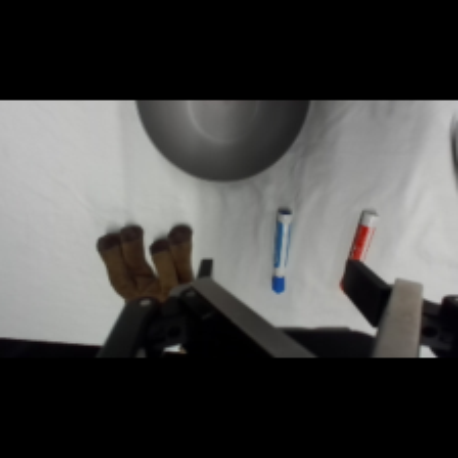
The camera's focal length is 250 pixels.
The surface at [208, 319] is 10 in above the work surface.
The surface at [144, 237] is 0 in above the work surface.
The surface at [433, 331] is 10 in above the work surface.
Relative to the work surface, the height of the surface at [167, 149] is 2 in.
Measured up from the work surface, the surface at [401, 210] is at 0 in.
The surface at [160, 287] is 1 in above the work surface.
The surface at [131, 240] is 1 in above the work surface.
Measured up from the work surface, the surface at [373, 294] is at 9 in.
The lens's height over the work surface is 13 in.
